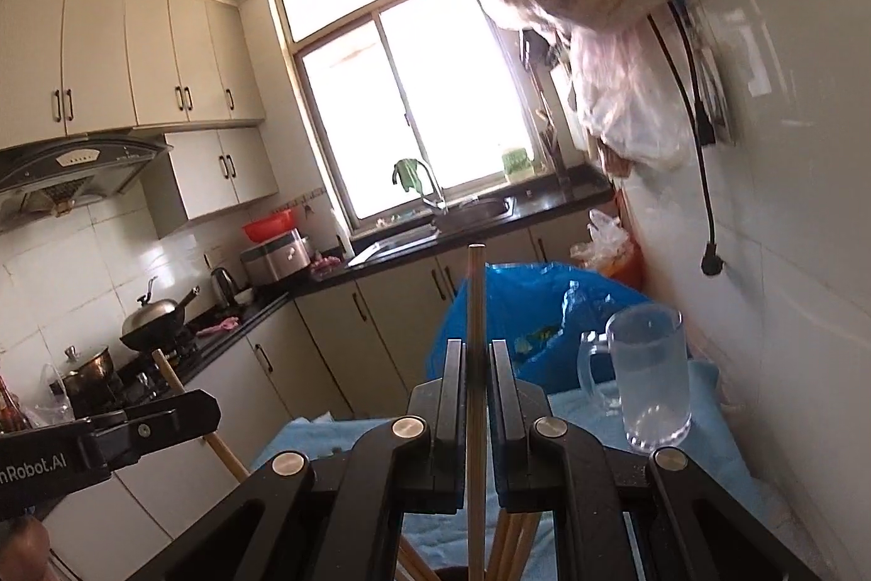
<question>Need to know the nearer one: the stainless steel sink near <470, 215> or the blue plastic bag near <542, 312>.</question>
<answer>The blue plastic bag.</answer>
